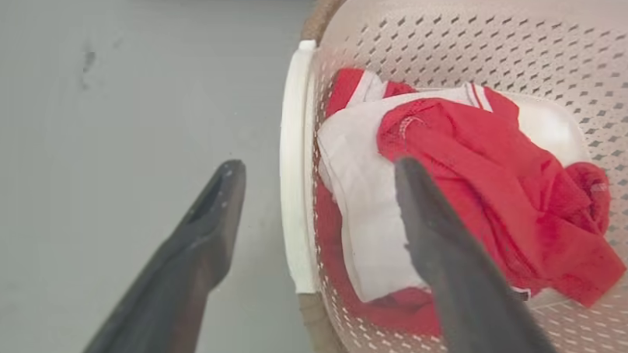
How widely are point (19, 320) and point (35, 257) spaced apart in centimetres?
5.1

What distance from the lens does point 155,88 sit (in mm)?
327

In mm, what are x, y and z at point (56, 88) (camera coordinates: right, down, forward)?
(-215, -74, 318)

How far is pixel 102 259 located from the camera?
0.32 meters

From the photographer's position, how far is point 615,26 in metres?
0.26

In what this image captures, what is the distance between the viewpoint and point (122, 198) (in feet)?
1.05

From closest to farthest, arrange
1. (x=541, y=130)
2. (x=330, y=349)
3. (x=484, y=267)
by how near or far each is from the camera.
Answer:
1. (x=484, y=267)
2. (x=330, y=349)
3. (x=541, y=130)

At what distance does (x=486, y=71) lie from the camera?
12.96 inches

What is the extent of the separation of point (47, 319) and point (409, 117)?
326 mm

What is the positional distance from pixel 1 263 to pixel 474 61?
16.88 inches

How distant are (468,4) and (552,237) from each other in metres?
0.19

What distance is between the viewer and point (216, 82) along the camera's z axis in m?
0.33

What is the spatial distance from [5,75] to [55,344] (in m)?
0.22

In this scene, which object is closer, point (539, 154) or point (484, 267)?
point (484, 267)

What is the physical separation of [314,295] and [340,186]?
12.7 centimetres

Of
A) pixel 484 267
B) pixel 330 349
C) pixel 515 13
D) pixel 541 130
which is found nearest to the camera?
pixel 484 267

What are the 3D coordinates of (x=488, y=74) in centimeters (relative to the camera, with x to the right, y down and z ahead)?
(15.8, -9.2, 33.1)

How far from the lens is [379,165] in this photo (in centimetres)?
29.0

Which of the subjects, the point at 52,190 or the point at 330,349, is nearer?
the point at 330,349

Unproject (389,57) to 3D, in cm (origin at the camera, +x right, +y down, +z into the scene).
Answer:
(6.3, -10.0, 30.9)

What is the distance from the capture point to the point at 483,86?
313mm

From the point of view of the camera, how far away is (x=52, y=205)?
1.040ft
